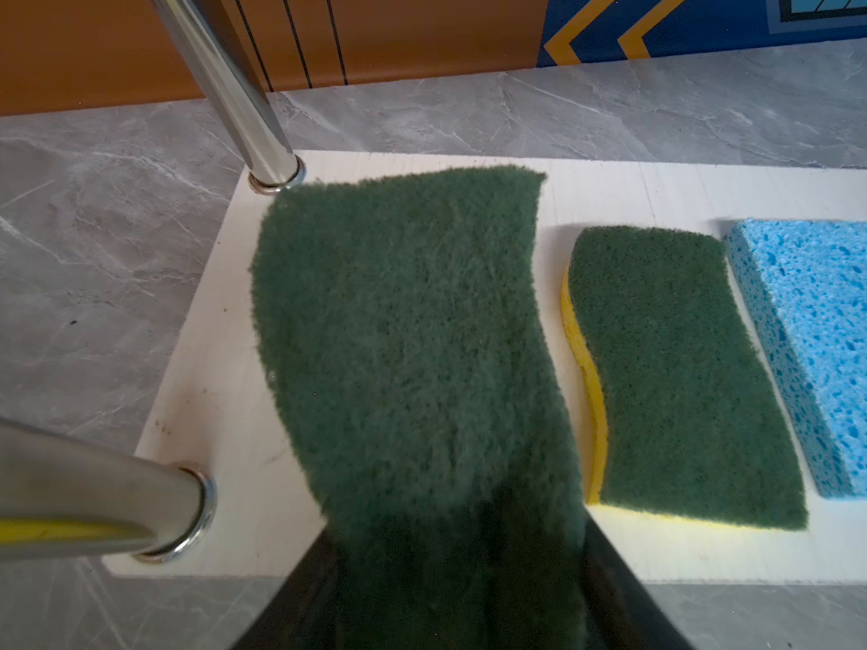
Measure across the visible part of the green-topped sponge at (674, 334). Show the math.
Actual size ≈ 10.9 cm
Edges: (661, 229), (698, 519)
Apparent size = √((698 - 661)² + (519 - 229)²) = 292 px
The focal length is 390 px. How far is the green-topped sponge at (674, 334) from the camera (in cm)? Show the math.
Distance from the camera = focal length · actual size / apparent size = 390 · 10.9 / 292 = 14.6 cm
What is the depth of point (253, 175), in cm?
21.1
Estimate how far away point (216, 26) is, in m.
0.15
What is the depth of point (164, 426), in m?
0.15
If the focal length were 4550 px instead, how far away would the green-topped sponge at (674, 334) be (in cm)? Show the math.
Distance from the camera = focal length · actual size / apparent size = 4550 · 10.9 / 292 = 169.8 cm
